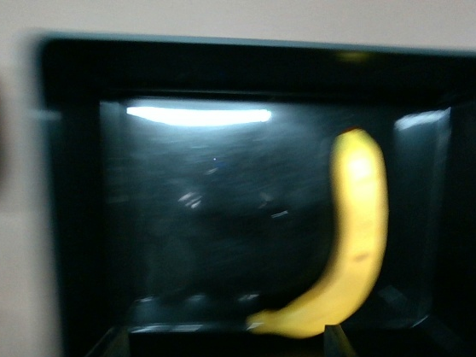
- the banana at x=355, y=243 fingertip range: 15 cm
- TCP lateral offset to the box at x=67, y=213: left 11 cm
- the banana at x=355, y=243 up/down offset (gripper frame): up 2 cm
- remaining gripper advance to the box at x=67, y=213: 6 cm
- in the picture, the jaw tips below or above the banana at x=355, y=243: below
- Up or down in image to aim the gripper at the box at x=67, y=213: up
